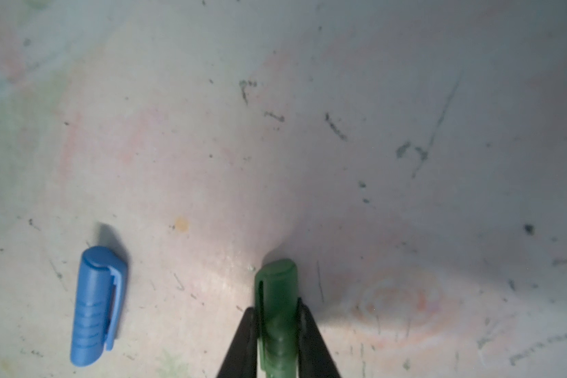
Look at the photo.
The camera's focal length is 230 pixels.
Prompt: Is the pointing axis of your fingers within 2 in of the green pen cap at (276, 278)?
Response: yep

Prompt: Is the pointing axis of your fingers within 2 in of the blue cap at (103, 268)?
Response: nope

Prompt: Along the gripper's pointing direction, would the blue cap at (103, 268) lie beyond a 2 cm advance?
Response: nope

